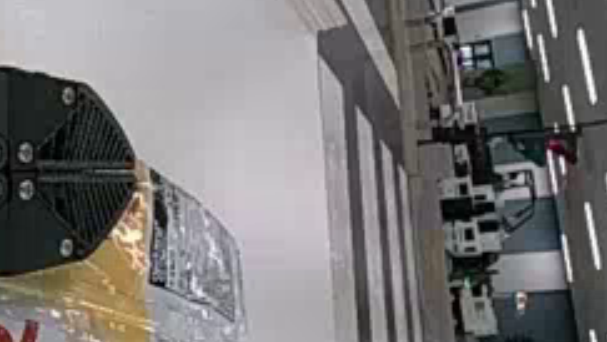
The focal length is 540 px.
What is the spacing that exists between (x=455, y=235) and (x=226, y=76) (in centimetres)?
905.5

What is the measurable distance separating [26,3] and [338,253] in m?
3.229

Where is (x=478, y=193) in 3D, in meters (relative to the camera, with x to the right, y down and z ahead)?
(3.134, 0.402, 9.739)

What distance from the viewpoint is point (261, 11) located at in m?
0.540

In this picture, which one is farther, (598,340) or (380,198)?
(598,340)

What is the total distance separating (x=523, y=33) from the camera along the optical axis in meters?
13.368

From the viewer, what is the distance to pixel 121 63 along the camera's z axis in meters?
0.318

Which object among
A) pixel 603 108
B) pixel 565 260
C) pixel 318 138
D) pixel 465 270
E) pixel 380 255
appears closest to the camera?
pixel 318 138

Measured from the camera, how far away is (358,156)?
4.264 metres

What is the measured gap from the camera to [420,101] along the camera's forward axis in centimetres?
812.4

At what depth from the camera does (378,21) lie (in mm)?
6052

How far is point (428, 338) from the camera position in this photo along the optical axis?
6386 millimetres

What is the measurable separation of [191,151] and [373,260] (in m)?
4.047

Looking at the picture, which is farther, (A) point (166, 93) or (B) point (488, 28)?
(B) point (488, 28)

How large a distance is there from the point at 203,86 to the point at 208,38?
0.141 ft

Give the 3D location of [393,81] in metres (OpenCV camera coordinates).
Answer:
(1.084, -1.090, 6.559)

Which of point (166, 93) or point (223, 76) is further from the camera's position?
point (223, 76)

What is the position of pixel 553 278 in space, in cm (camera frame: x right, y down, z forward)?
(610.2, 262.7, 1323.7)

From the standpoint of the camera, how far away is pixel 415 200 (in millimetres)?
7003

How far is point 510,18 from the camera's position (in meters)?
13.398

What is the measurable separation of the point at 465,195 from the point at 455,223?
1.650 feet

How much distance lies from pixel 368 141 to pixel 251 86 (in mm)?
4250

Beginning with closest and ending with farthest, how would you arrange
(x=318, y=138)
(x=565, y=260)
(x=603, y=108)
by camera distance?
(x=318, y=138) → (x=603, y=108) → (x=565, y=260)
